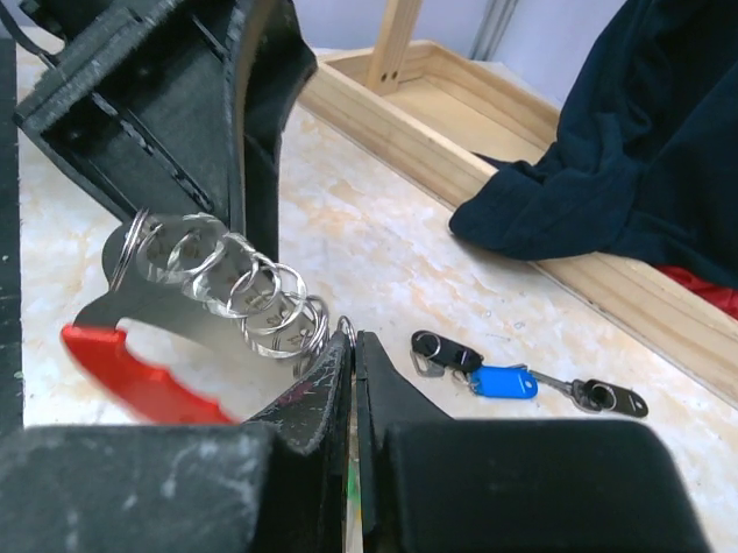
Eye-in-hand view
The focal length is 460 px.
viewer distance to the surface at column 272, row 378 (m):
0.26
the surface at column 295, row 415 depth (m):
0.08
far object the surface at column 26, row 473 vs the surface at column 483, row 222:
surface at column 483, row 222
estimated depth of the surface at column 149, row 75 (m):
0.15
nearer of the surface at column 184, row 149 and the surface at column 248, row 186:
surface at column 184, row 149
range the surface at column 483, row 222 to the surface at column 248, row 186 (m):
0.21
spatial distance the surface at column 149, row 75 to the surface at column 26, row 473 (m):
0.15
